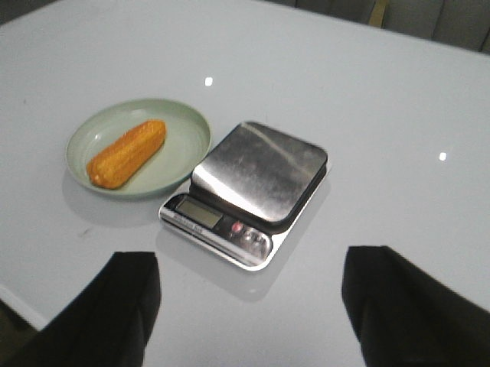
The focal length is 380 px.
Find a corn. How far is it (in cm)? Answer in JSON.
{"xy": [116, 164], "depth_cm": 46.8}
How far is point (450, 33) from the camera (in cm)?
98.4
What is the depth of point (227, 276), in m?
0.402
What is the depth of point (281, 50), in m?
0.767
